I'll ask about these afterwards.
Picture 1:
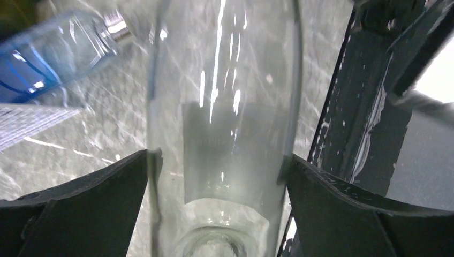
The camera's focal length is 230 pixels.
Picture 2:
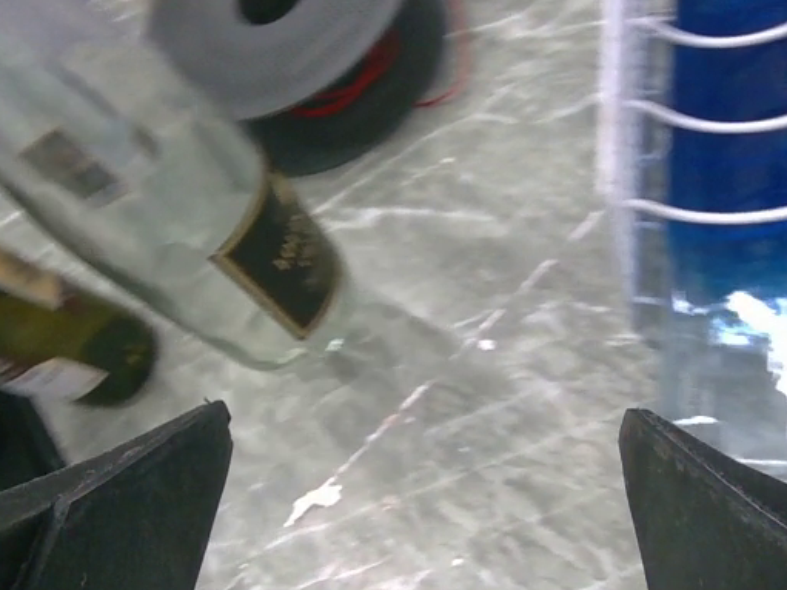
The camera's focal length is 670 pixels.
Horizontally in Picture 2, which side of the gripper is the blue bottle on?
Right.
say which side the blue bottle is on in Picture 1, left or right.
Left.
